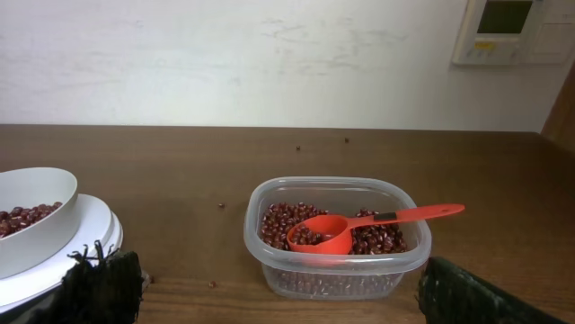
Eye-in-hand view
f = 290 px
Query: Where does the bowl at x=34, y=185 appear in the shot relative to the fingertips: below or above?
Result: above
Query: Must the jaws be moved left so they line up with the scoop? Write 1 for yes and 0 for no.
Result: 0
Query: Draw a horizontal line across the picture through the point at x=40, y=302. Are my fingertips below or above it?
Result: above
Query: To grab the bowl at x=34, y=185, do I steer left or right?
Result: left
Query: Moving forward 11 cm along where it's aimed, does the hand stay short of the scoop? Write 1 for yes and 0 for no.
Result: 1
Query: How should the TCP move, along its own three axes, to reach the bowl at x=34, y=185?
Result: left 26.4 cm; down 7.8 cm; forward 19.1 cm
